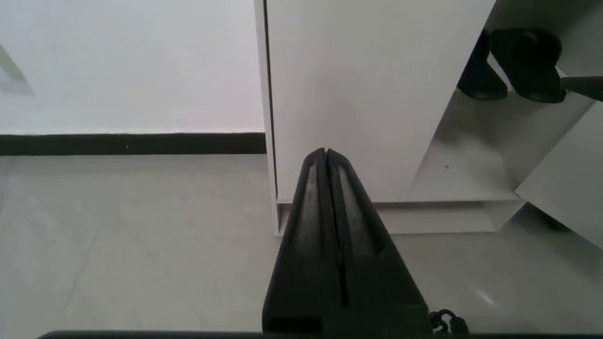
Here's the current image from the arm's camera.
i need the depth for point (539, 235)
About 598 millimeters.
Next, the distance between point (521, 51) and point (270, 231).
About 486 millimeters.
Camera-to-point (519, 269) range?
About 553 millimeters.
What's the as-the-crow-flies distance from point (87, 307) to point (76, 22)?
About 454 millimeters.
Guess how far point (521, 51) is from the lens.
About 434 millimeters.
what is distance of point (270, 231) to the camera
About 578 millimeters.
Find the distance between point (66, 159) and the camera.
About 656 millimeters.
